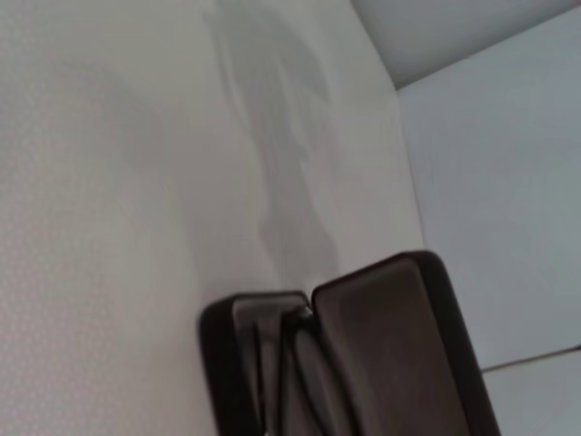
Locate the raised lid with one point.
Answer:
[399,344]

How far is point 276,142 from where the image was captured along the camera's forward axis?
292mm

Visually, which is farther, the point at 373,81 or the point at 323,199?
the point at 373,81

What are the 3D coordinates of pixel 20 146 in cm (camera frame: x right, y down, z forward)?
(-7.1, -1.9, 14.3)

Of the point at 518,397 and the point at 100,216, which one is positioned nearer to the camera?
the point at 100,216

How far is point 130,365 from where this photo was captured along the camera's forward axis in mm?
156

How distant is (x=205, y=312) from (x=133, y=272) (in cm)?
3.4

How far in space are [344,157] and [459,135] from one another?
20.9cm

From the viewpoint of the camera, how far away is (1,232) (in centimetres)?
13.2

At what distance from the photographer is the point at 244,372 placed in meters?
0.182

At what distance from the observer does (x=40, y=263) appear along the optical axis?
139 mm

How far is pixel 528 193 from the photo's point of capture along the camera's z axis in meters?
0.481

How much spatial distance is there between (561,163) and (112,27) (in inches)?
16.23

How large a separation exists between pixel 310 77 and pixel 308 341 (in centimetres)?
21.6

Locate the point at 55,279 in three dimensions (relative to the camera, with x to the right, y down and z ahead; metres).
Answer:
(-0.062, 0.015, 0.142)

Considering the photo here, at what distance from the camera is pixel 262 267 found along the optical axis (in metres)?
0.239

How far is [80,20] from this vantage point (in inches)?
7.01

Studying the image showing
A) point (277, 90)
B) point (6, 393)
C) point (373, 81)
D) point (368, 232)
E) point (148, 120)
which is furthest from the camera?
point (373, 81)
